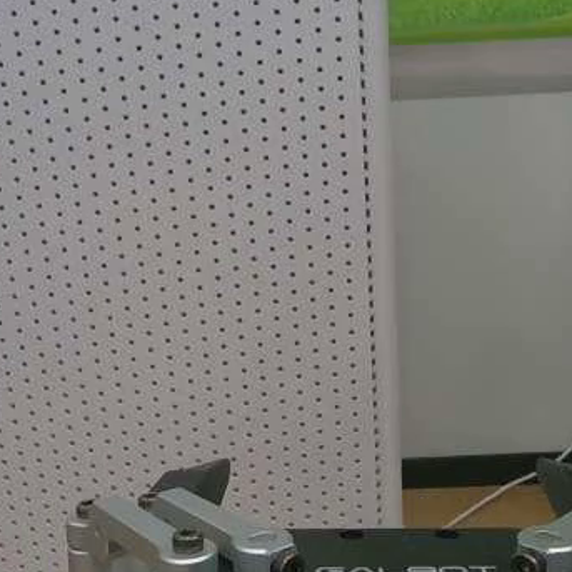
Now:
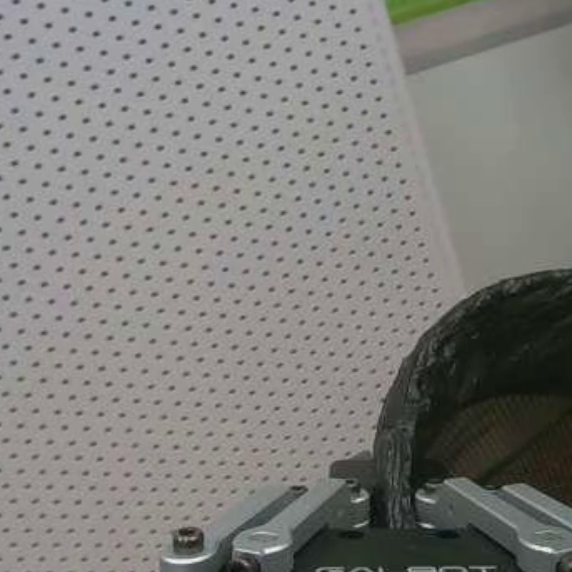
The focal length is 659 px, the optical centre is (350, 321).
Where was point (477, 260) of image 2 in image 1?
[495, 307]
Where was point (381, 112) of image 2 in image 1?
[341, 113]
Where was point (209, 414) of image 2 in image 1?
[84, 368]
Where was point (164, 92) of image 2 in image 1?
[120, 35]
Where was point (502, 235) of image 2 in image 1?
[529, 289]
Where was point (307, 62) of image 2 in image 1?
[275, 41]
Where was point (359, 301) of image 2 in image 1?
[266, 302]
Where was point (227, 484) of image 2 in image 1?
[86, 442]
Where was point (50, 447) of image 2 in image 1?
out of view
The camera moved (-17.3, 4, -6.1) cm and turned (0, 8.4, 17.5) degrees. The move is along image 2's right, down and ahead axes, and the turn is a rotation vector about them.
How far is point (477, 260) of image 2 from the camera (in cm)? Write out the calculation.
In image 1: (495, 307)
Lens distortion: small
Without the rotation = (495, 307) rotated by (0, -8.4, -17.5) degrees = (387, 280)
Shift in x = 387 - 477 = -90 px
Pixels from centre = 387 - 350 = 37 px
Depth = (focal length · move right - pixels from centre · move ahead) / shift = (659 · (-17.3) - 37 · (-6.1)) / (-90) = (-11400.7 - (-225.7)) / (-90) = -11175 / (-90) = 124.2 cm
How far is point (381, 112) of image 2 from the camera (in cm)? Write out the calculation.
In image 1: (341, 113)
Lens distortion: small
Without the rotation = (341, 113) rotated by (0, -8.4, -17.5) degrees = (181, 136)
Shift in x = 181 - 381 = -200 px
Pixels from centre = 181 - 350 = -169 px
Depth = (focal length · move right - pixels from centre · move ahead) / shift = (659 · (-17.3) - (-169) · (-6.1)) / (-200) = (-11400.7 - 1030.9) / (-200) = -12431.6 / (-200) = 62.2 cm
